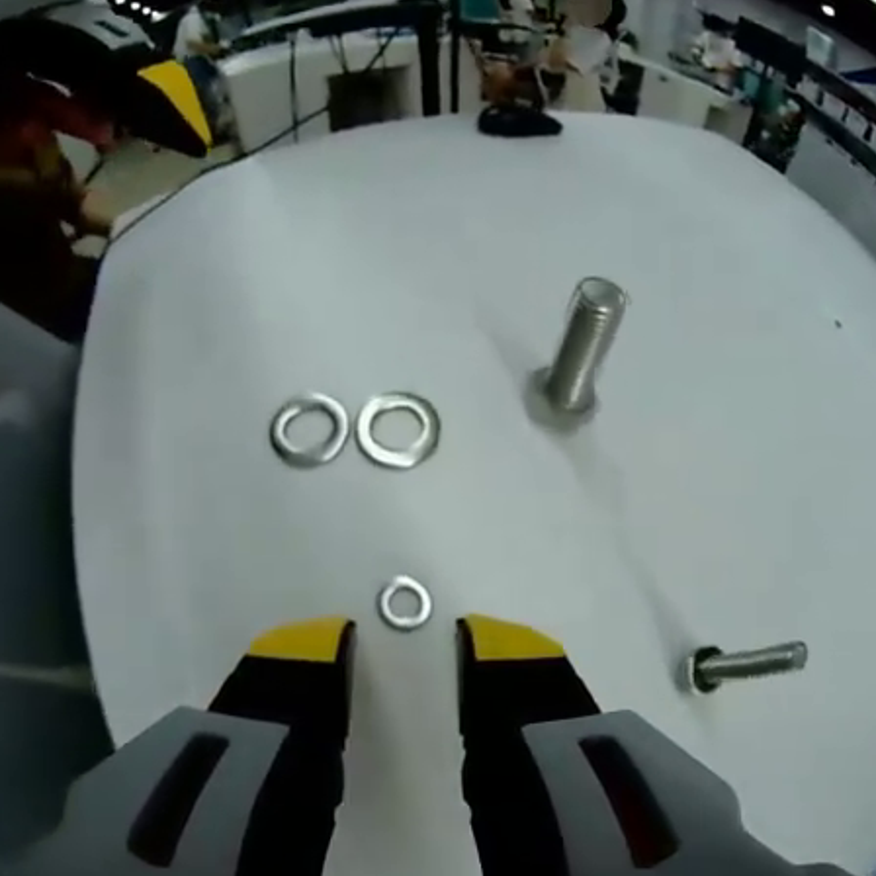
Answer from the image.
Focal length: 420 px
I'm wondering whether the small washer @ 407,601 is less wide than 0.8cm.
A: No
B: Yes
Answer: A
